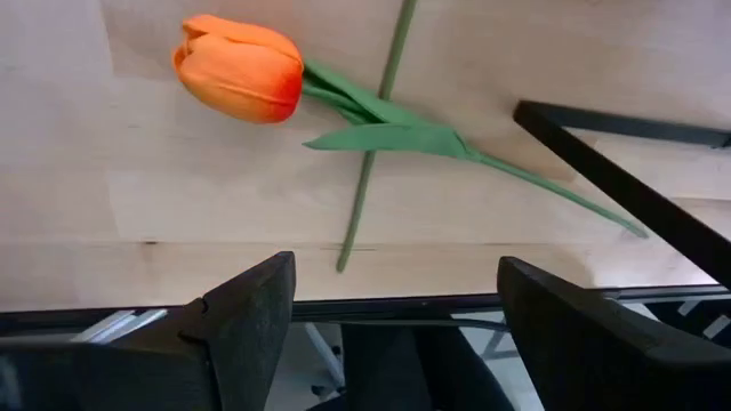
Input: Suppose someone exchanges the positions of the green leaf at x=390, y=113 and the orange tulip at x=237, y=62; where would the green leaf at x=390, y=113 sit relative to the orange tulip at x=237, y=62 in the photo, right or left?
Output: left
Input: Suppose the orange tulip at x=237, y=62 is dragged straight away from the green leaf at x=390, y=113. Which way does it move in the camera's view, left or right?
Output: left
